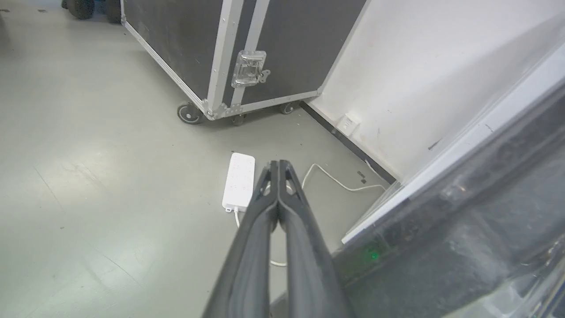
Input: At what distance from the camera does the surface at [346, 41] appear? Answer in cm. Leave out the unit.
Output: 103.9
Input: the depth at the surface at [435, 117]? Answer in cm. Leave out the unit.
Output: 90.6
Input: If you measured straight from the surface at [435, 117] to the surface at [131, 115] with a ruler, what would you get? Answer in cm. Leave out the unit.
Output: 129.1
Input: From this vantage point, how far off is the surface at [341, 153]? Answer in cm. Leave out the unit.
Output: 117.6
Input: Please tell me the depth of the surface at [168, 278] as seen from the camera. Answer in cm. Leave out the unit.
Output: 52.2
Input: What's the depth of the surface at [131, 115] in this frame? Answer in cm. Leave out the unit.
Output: 89.0
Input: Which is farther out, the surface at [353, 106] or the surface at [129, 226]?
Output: surface at [353, 106]
